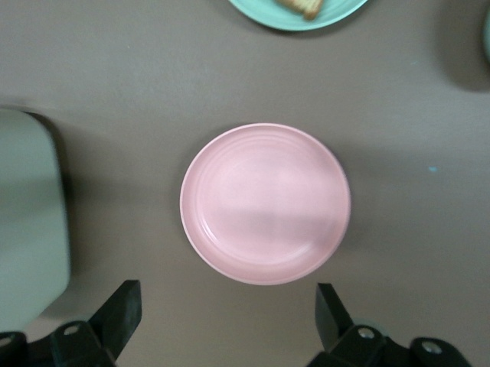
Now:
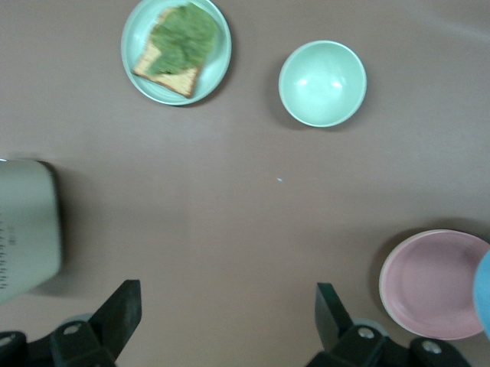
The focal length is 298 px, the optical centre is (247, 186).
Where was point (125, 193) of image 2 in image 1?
[177, 172]
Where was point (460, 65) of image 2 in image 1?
out of view
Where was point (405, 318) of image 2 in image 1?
out of view
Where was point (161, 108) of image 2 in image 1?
[254, 37]
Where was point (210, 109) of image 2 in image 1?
[338, 44]
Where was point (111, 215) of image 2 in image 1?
[150, 206]
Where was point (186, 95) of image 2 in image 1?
[308, 13]
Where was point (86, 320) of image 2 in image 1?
on the gripper
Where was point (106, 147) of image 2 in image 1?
[148, 95]
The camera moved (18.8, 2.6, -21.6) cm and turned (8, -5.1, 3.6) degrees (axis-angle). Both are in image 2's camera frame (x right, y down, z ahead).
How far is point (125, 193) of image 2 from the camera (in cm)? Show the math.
Match in image 1: (177, 172)
Lens distortion: small
With the camera's turn undone = (177, 172) rotated by (-8, 5.1, -3.6) degrees = (205, 217)
Shift in x = 205 - 125 = 80 px
Pixels from centre = 205 - 247 = -42 px
Depth = (focal length · move right - pixels from centre · move ahead) / shift = (298 · 18.8 - (-42) · (-21.6)) / 80 = (5602.4 - 907.2) / 80 = 4695.2 / 80 = 58.7 cm
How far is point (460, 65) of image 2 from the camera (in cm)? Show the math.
Match in image 1: out of view, so can't triangulate
Depth by eye ≈ 48.7 cm
